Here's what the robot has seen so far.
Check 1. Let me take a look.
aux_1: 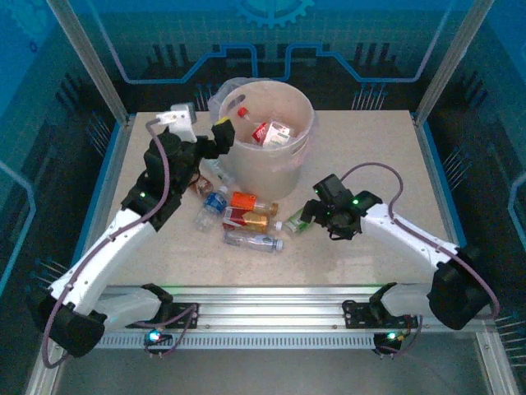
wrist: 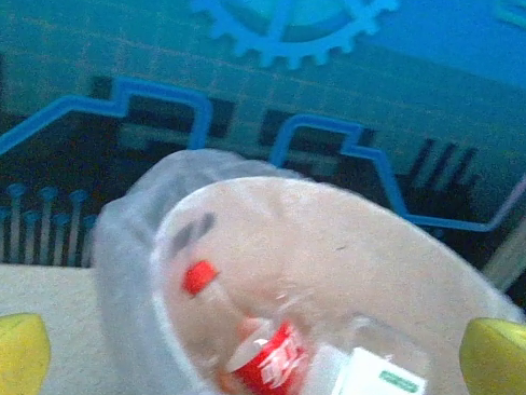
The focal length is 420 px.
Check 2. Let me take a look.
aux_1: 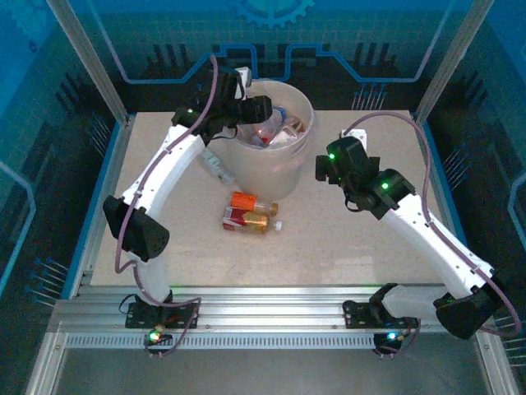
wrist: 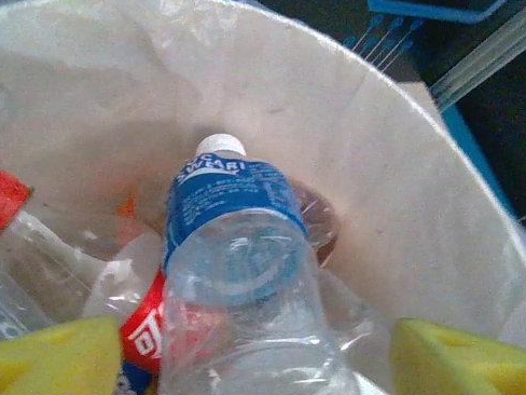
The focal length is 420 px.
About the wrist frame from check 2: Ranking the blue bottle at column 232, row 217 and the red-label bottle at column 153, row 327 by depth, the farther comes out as the red-label bottle.
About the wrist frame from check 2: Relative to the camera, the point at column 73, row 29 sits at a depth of 6 in.
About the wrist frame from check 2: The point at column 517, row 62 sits 26 in from the camera.
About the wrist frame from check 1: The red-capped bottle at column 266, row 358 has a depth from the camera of 13 in.
